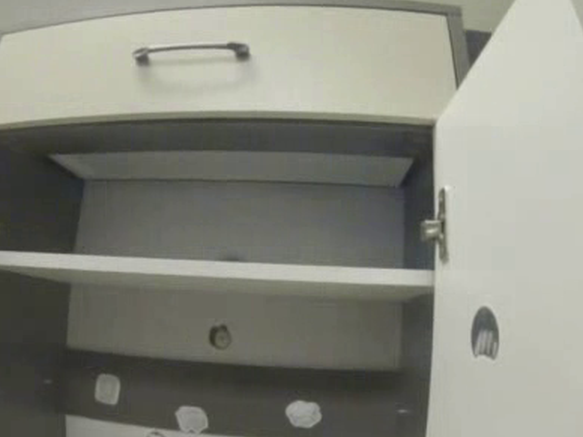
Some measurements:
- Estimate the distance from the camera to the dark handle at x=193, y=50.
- About 0.449 m
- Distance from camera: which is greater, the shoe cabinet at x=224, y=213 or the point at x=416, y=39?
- The shoe cabinet at x=224, y=213
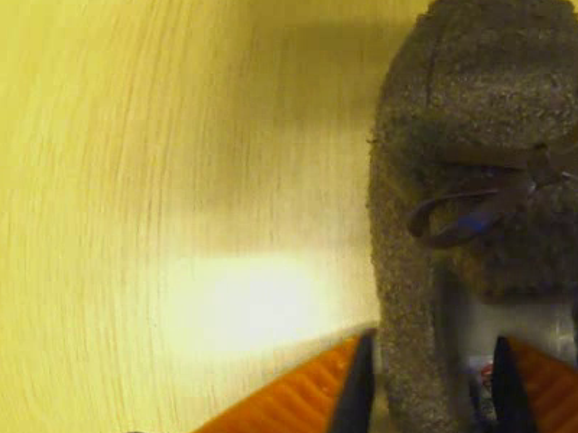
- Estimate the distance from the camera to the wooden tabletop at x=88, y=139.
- About 0.182 m
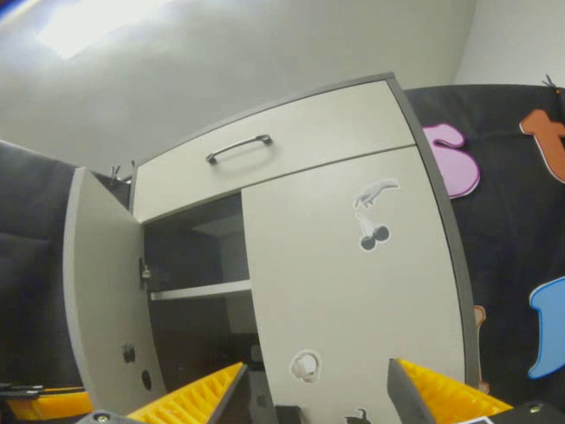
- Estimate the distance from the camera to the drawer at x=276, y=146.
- About 0.420 m
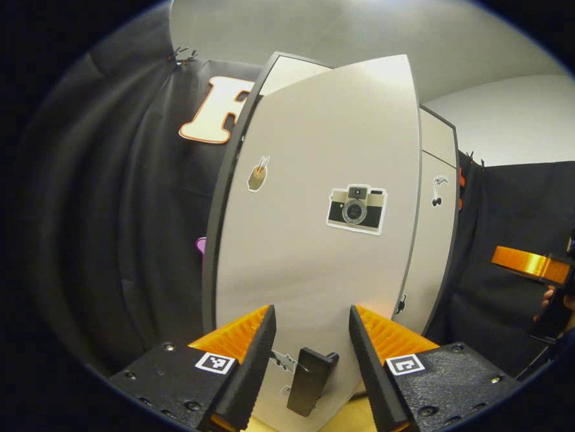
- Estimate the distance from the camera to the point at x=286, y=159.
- About 0.215 m
